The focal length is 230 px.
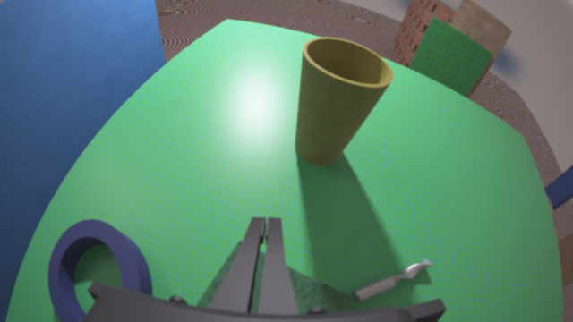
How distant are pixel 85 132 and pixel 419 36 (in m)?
2.234

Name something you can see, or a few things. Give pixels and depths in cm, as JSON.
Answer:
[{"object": "cup", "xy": [336, 97], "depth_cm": 14.9}]

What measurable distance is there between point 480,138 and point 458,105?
87 mm

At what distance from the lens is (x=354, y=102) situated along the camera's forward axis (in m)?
0.150

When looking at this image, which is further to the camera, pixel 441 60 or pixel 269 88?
pixel 441 60

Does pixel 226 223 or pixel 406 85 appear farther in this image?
pixel 406 85

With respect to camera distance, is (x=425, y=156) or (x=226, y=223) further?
(x=425, y=156)

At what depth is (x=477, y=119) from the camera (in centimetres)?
35.6

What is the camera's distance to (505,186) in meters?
0.258

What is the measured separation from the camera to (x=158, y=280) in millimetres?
146

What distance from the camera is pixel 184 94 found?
10.71 inches

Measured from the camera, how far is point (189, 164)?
0.214m

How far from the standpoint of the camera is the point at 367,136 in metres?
0.268

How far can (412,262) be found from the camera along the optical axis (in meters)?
0.181

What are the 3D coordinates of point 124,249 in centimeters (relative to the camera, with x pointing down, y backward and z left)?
(6.9, -13.4, 12.6)

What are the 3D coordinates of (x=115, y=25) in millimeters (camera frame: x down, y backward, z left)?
(-315, -348, 398)

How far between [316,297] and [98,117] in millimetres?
588

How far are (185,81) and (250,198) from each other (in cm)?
20.4
